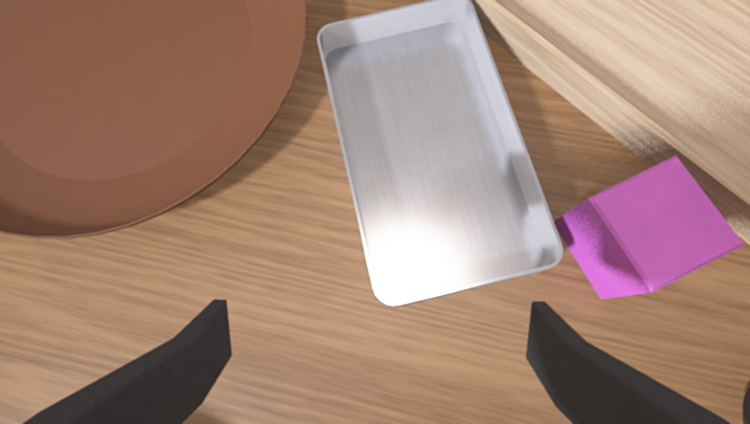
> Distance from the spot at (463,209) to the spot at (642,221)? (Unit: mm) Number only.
86
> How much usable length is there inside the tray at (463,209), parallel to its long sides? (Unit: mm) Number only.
170
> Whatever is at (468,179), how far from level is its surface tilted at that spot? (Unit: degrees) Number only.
0
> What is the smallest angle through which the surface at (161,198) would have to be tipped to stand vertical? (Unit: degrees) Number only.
70
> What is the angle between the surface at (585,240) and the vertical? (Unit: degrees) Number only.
0
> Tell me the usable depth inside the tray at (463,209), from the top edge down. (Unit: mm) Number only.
21
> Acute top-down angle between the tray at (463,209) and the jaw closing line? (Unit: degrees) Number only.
77
